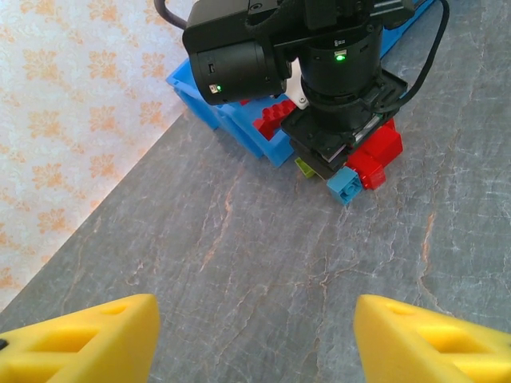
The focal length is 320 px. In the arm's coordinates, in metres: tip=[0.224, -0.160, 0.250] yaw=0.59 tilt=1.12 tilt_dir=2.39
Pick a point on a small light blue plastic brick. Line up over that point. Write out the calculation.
Small light blue plastic brick: at (345, 185)
Going straight down, the gripper lands at: (377, 377)
Error right in the image ≈ 0.009 m, after correcting for the viewing angle (in raw pixels, the point is left of the landing spot)
Error up in the image ≈ 0.183 m
Image right, in the arm's axes = (cos(yaw), sin(yaw)) = (cos(0.59), sin(0.59)) = (0.831, 0.556)
Image up, in the arm's axes = (-sin(yaw), cos(yaw)) = (-0.556, 0.831)
Move = error right * image right + error up * image up = 0.009 * (0.831, 0.556) + 0.183 * (-0.556, 0.831) = (-0.094, 0.157) m
Target = tip + move = (0.224, -0.160) + (-0.094, 0.157) = (0.130, -0.003) m
Distance to move = sqrt((-0.094)^2 + 0.157^2) = 0.183 m
Lined up already (within 0.02 m)? 0.183 >= 0.02, so no
